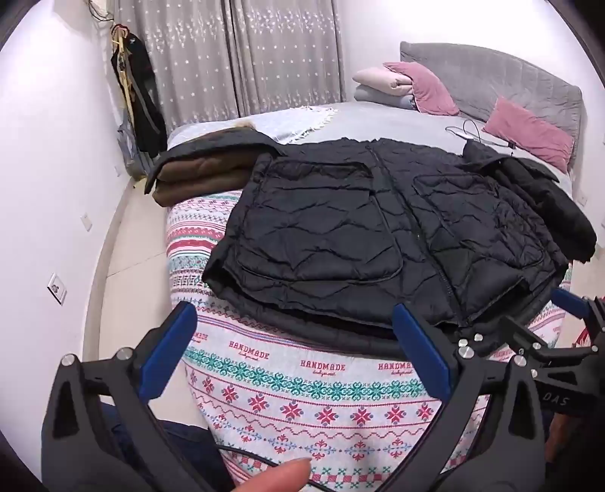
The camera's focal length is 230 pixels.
<question>How far back from the lens is point (396,294)? In centimeters, please. No need to be exact.</question>
<answer>22</answer>
<question>is point (361,351) behind point (126,186) depth-wise
True or false?</question>
<answer>false</answer>
<question>which is deeper point (414,194) or point (344,50)</question>
<answer>point (344,50)</answer>
